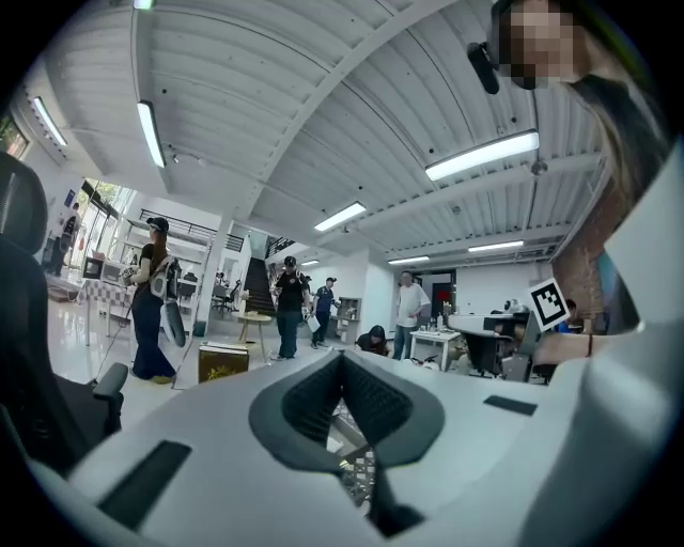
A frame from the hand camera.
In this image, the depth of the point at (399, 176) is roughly 7 ft.
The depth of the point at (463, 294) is 14 ft.
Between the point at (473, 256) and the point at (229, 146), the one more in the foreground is the point at (229, 146).
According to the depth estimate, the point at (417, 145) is 5 ft from the camera.
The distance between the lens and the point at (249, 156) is 6 ft.
